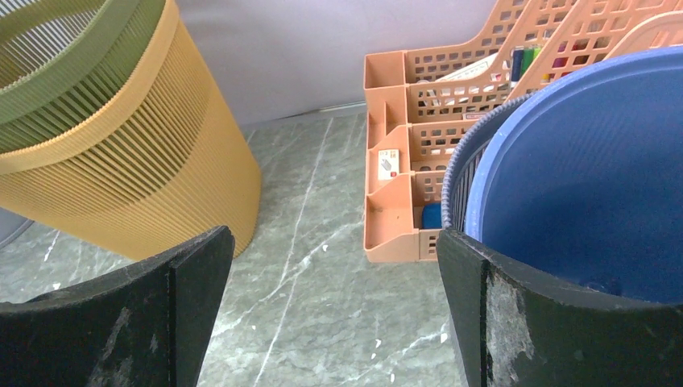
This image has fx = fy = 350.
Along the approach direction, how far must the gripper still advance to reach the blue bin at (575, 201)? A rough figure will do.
roughly 9 cm
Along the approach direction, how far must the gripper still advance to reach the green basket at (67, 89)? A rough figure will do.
roughly 13 cm
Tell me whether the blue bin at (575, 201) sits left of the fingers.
no
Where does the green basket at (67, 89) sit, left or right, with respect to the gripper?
left
